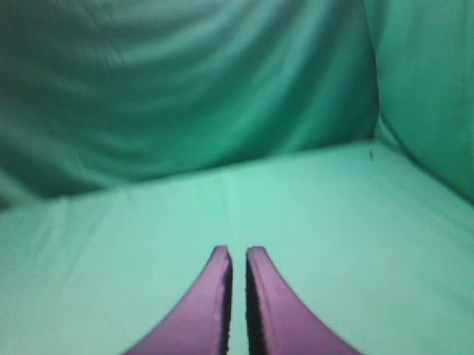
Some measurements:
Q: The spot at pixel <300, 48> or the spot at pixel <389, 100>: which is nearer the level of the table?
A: the spot at pixel <389, 100>
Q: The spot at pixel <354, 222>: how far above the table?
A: 0.0 in
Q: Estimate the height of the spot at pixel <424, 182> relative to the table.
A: 0.0 in
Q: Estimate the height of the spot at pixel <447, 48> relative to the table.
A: 7.5 in
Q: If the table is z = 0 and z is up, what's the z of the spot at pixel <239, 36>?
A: 9.6 in
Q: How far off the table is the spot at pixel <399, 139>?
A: 1.0 in
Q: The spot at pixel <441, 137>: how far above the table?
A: 2.8 in
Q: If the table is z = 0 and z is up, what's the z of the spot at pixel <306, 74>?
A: 6.0 in
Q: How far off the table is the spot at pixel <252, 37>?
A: 9.3 in
